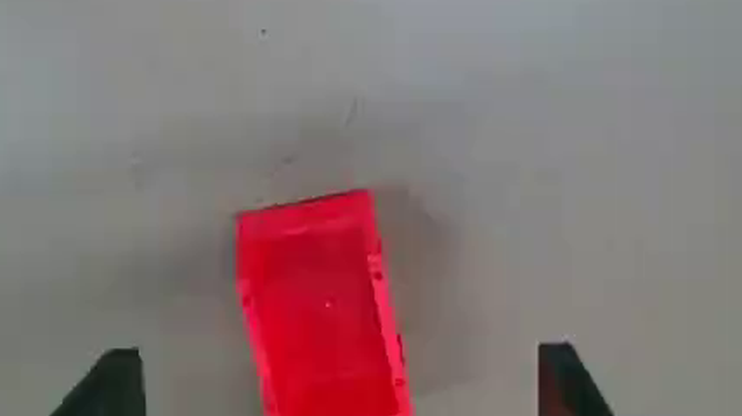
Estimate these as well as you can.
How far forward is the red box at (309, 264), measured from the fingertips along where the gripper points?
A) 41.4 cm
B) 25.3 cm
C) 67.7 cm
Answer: A)
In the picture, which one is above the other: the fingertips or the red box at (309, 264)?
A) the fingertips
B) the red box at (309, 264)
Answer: B)
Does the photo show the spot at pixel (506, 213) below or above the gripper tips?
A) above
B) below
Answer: A)
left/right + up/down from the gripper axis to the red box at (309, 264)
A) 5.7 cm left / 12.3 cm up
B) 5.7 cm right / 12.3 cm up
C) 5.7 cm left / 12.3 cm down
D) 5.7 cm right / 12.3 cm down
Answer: C)
